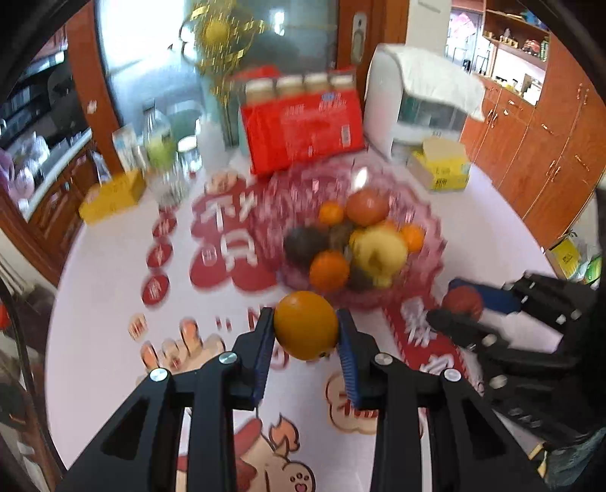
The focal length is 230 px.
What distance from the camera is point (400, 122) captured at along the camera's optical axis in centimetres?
41.3

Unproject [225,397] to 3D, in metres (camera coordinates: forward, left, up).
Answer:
(0.061, 0.024, -0.045)

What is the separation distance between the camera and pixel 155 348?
25.7cm

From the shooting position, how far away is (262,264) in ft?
1.115

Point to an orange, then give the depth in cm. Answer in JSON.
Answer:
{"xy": [306, 325], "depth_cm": 10.4}

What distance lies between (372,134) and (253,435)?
640 millimetres

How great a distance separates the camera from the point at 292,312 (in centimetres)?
10.7

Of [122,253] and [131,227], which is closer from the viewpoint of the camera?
[122,253]

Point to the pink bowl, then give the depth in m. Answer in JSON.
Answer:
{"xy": [432, 234], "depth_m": 0.298}

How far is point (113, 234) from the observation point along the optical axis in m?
0.380

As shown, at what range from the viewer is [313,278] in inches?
9.92

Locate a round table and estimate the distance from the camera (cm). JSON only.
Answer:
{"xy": [114, 295], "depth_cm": 30.0}

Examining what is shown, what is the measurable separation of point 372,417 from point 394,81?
56.8 centimetres

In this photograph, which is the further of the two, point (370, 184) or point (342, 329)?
point (370, 184)

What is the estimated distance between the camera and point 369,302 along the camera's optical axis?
0.234 metres

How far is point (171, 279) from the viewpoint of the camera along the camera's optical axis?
32.2 cm

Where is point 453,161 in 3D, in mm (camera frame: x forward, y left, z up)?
(427, -357, 224)

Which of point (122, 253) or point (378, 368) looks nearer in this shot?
point (378, 368)

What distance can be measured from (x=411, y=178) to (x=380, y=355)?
1.680 feet

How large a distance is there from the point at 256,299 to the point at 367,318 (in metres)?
0.151
